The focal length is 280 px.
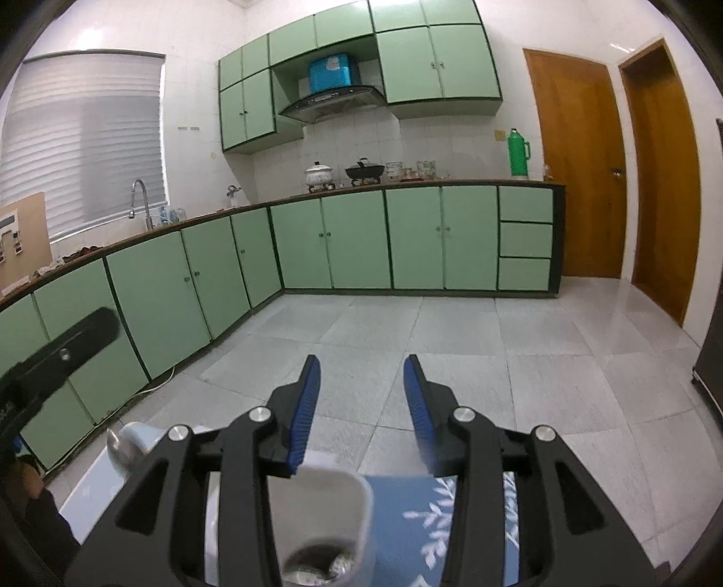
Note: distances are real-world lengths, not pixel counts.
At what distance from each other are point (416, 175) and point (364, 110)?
0.875m

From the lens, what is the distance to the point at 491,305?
1.654 m

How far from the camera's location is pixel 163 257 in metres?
1.179

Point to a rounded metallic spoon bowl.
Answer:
[121, 444]

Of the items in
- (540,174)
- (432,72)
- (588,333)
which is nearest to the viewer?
(588,333)

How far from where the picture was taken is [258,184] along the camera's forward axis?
102.00 inches

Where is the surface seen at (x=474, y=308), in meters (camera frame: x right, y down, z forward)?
(0.709, 0.082, 1.657)

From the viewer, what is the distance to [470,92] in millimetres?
1344

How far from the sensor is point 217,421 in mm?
954

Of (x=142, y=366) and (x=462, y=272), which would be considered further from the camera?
(x=462, y=272)

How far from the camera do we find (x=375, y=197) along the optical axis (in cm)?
176.1

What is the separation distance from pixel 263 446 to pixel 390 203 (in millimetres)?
1810

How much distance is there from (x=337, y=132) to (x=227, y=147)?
1027mm

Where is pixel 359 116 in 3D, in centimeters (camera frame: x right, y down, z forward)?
(-2.1, -154.2, 203.9)

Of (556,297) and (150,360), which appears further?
(556,297)

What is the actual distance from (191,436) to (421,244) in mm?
1819

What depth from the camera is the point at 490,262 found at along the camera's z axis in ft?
5.465

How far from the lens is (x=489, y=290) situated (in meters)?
1.741
